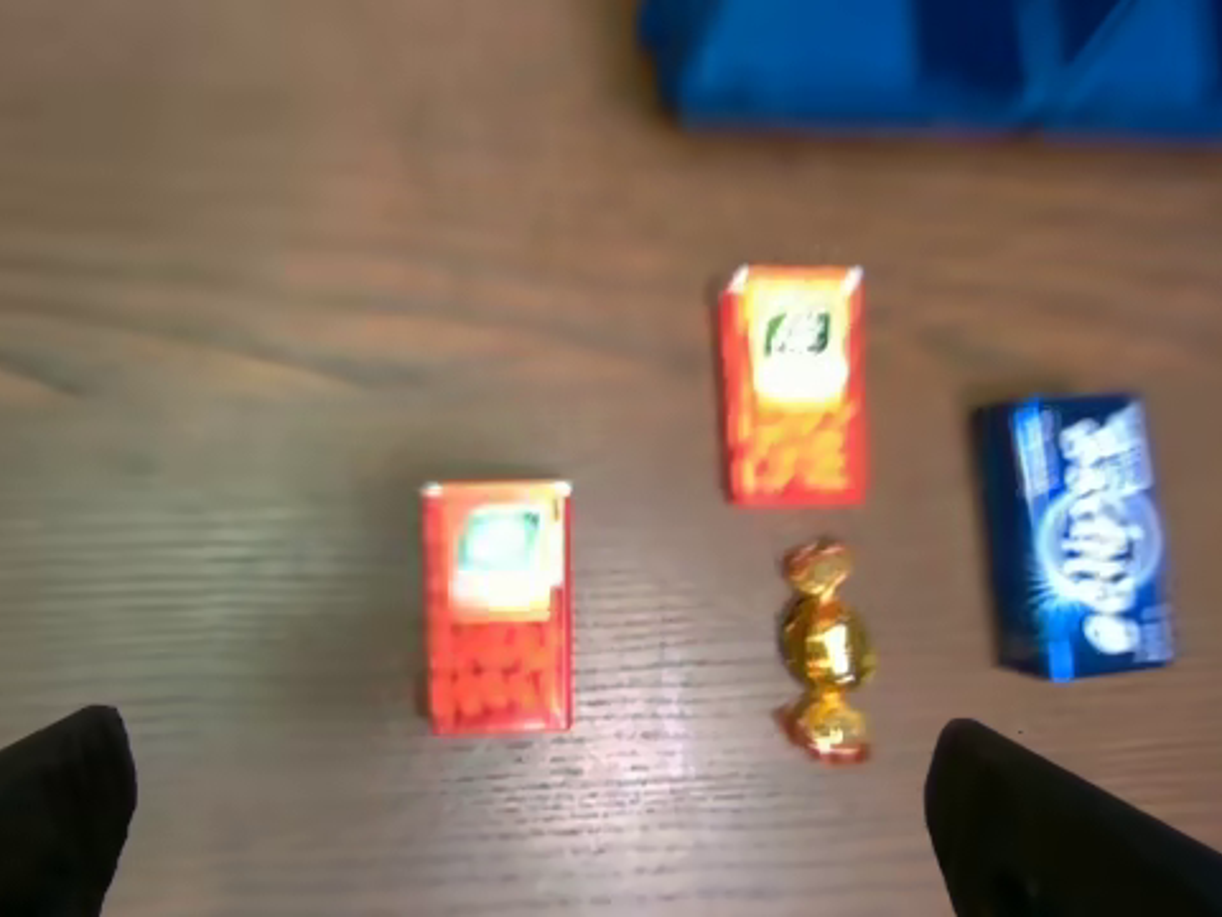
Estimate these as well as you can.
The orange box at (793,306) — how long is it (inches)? I'd put the orange box at (793,306) at 2.6 in.
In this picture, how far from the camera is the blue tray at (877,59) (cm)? Roughly 23.0 cm.
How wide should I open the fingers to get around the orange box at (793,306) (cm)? About 3.9 cm across.
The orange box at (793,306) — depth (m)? It's about 0.227 m away.
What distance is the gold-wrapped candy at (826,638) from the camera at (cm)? Somewhere near 22.2 cm.
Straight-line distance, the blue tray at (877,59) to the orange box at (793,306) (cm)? Roughly 7.5 cm in a straight line.
